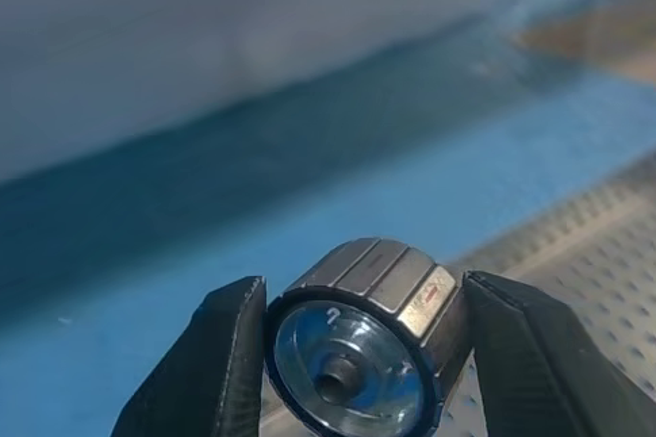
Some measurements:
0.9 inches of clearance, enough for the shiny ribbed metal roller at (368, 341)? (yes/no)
No
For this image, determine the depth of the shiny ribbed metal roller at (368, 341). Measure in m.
Approximately 0.095 metres
